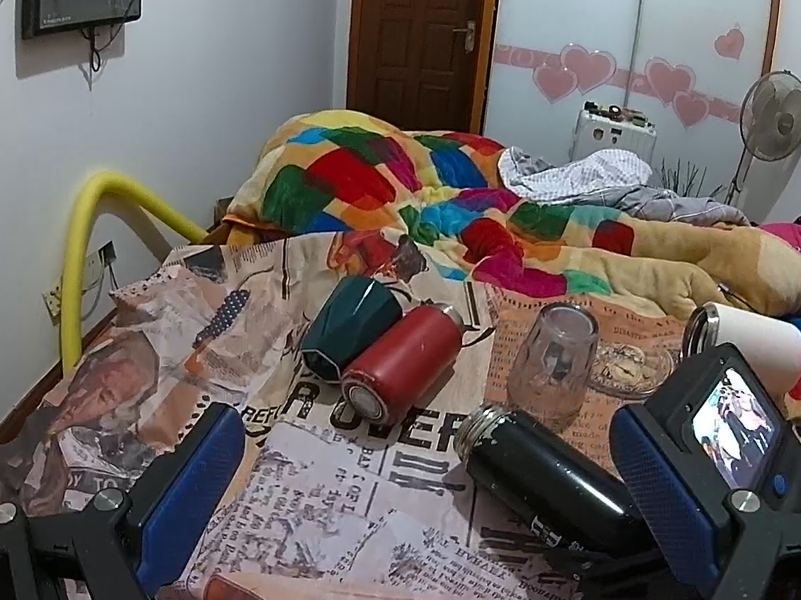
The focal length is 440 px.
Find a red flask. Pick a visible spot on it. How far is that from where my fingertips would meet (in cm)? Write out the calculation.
Where the fingertips would meet: pixel (425, 397), depth ≈ 13.1 cm
Red flask: pixel (401, 366), depth ≈ 34.1 cm
Ahead = object depth - fingertip depth = 34.1 - 13.1 = 21.0 cm
Right of the fingertips ≈ -1.9 cm
Down from the fingertips ≈ 3.0 cm
Distance = sqrt(ahead^2 + right^2 + down^2) = sqrt(21.0^2 + (-1.9)^2 + 3.0^2) = 21.3 cm
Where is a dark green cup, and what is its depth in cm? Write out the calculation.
Position in the image: (351, 324)
Edge pixels: (304, 364), (385, 284)
Size in pixels = sqrt((385 - 304)^2 + (364 - 284)^2) = 114 px
True size ≈ 10.3 cm
Distance from the camera = focal length * true size / size in pixels = 440 * 10.3 / 114 = 39.8 cm
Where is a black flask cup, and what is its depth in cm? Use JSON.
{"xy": [539, 483], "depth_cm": 24.2}
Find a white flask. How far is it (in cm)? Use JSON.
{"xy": [752, 341], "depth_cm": 34.3}
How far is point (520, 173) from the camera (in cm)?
109.0
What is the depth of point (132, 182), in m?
1.093
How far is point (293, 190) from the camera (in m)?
0.782
